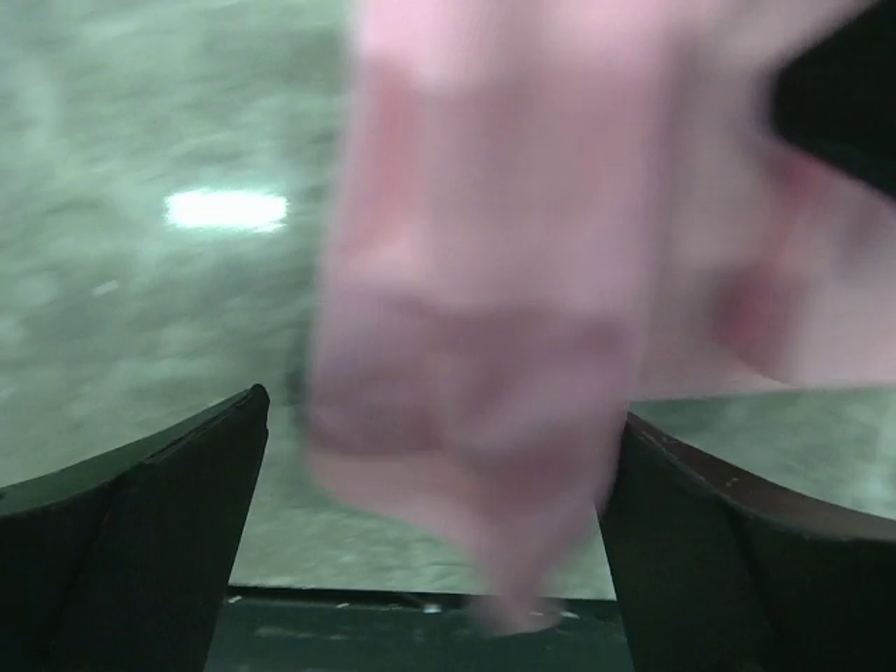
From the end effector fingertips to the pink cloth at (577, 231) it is 6.1cm.
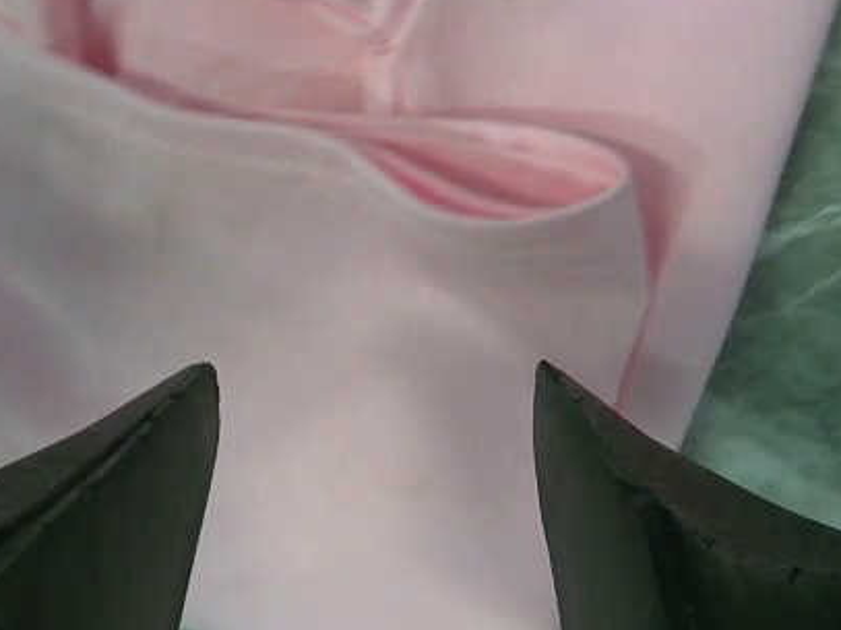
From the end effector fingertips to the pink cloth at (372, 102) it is 6.4cm.
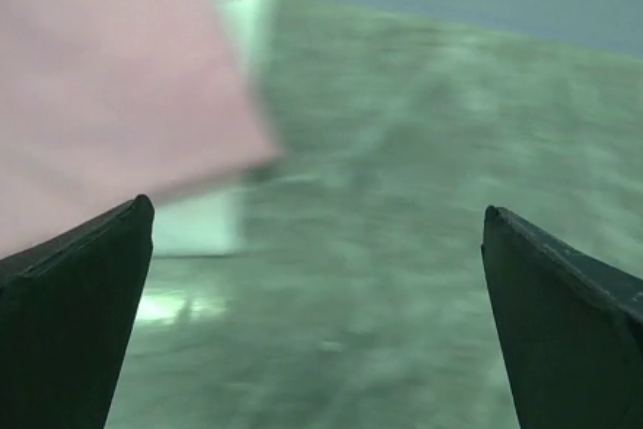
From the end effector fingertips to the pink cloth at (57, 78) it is 30.0cm.
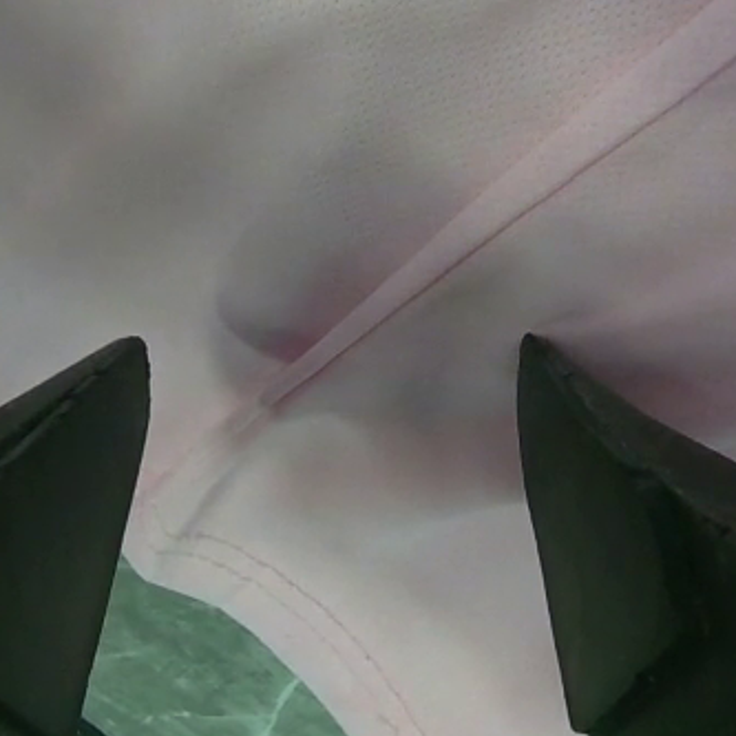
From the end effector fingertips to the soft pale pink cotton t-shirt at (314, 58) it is 5.0cm.
